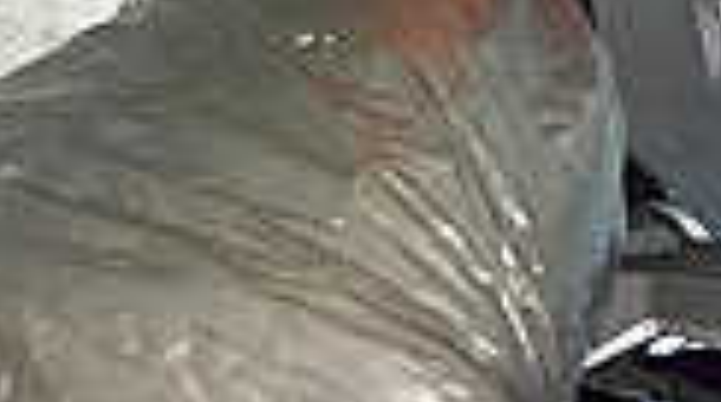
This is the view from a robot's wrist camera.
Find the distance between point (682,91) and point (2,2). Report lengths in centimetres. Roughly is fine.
About 76 cm, straight-line.
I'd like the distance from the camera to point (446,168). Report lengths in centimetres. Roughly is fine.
About 14 cm.
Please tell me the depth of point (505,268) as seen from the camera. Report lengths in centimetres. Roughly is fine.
That's 13 cm.
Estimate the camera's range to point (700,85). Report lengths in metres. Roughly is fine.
Close to 0.53 m.
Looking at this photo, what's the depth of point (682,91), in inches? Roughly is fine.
Approximately 21 in.
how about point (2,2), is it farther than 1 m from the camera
Nope.
